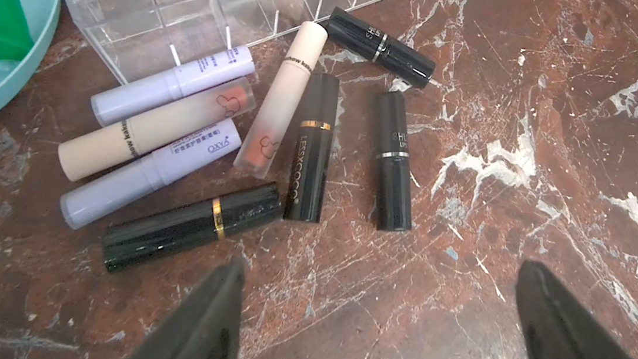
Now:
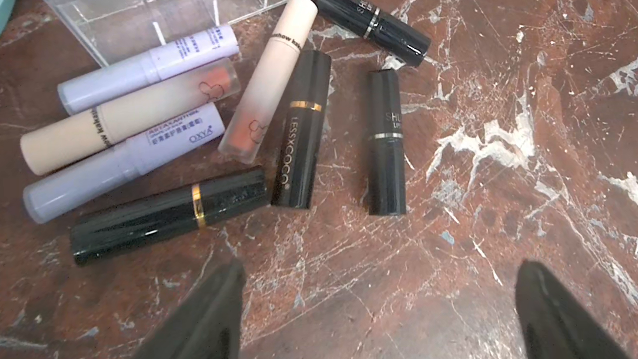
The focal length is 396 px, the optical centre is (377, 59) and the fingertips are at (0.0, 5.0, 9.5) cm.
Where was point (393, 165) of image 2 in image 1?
[400, 183]
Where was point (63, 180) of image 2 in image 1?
[95, 189]
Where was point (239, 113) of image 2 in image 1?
[253, 131]
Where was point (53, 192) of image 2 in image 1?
[86, 200]
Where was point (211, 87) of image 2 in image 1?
[230, 101]
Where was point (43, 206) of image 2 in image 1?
[77, 213]
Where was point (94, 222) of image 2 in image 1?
[122, 232]
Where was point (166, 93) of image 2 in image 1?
[188, 109]
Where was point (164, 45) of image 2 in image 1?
[182, 65]
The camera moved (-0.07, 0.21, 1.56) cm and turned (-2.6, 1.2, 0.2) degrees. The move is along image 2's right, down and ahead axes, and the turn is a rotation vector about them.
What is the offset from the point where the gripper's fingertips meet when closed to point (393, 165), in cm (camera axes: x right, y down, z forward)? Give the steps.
In image 1: (400, 183)
Lens distortion: small
Corrected for the turn = (400, 183) rotated by (2.6, -1.2, -0.2) degrees = (392, 163)
Disparity in y = 163 - 165 = -2 px, too small to triangulate
Depth by eye ≈ 21.4 cm
Right of the camera ≈ 0.9 cm
Down from the camera ≈ 5.4 cm
From the fingertips = (right, down, depth) - fingertips = (0.9, 5.4, 21.4) - (0.0, 5.0, 9.5) = (0.9, 0.4, 11.9) cm
If I closed now, would that point be between the fingertips? no
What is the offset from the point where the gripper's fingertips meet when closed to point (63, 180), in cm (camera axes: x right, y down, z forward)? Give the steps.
In image 1: (95, 189)
Lens distortion: small
Corrected for the turn = (95, 189) rotated by (2.6, -1.2, -0.2) degrees = (87, 172)
Disparity in x = 87 - 63 = 24 px
Pixels from centre = 87 - 377 = -290 px
Depth = (focal length * move right - pixels from centre * move ahead) / disparity = (396 * (-0.07) - (-290) * 1.56) / 24 = (-27.72 - (-452.4)) / 24 = 424.68 / 24 = 17.7 cm
Right of the camera ≈ -14.1 cm
Down from the camera ≈ 5.1 cm
From the fingertips = (right, down, depth) - fingertips = (-14.1, 5.1, 17.7) - (0.0, 5.0, 9.5) = (-14.1, 0.1, 8.2) cm
If I closed now, would that point be between the fingertips? no
